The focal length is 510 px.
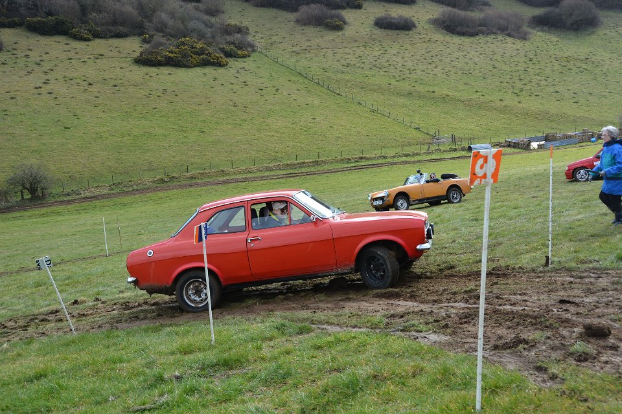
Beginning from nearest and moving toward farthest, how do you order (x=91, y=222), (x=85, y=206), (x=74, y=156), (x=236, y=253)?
(x=236, y=253) → (x=91, y=222) → (x=85, y=206) → (x=74, y=156)

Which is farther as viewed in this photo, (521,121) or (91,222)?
(521,121)

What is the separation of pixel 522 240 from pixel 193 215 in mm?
6976

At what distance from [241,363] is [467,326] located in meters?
2.86

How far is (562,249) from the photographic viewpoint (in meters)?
9.56

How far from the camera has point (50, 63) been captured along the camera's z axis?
7412 centimetres

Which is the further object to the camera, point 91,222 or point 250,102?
point 250,102

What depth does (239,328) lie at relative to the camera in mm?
7602

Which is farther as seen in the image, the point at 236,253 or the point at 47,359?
the point at 236,253

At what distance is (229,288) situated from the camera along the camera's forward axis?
9492 mm

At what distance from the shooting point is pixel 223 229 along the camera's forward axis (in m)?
9.51

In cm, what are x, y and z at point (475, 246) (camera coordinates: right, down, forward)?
(375, 89, 1153)

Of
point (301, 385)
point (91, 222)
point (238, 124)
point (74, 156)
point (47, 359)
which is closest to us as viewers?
point (301, 385)

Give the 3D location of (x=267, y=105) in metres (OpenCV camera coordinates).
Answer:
(-6.03, -14.08, 69.75)

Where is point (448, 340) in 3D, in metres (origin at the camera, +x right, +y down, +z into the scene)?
(1.61, 1.57, 5.93)

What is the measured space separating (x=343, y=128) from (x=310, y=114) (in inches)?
258

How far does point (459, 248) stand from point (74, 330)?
27.1ft

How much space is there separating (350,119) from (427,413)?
208ft

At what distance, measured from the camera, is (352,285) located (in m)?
9.80

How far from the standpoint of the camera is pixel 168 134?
59.1 meters

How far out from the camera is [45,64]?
73438mm

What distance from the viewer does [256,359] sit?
6258 mm

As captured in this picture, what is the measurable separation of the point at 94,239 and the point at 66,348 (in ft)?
60.3
